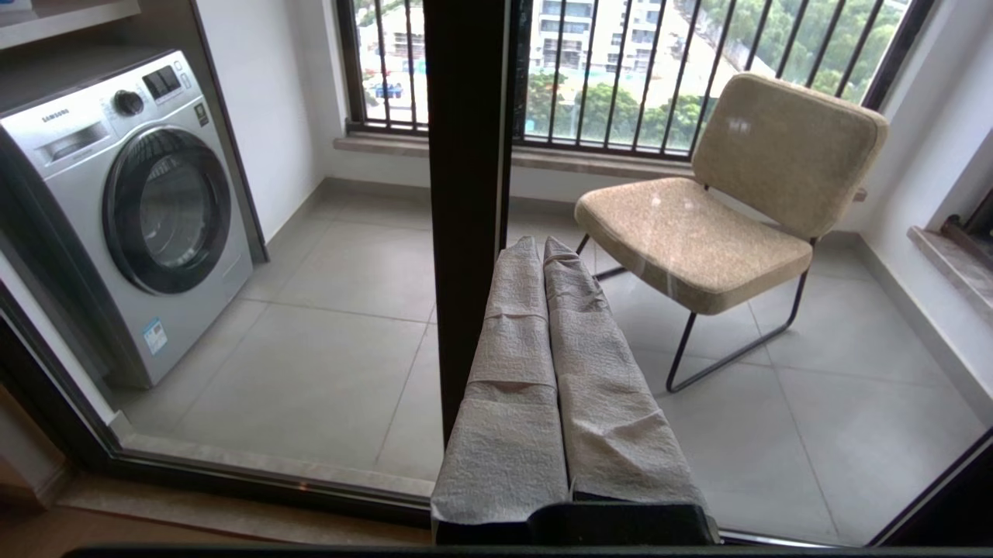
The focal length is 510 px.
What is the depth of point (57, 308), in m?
1.25
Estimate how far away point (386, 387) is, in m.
1.53
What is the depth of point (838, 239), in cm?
212.8
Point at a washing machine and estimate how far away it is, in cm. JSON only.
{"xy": [105, 117], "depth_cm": 117.1}
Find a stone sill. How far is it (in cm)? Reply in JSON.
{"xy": [967, 273], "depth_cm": 159.0}
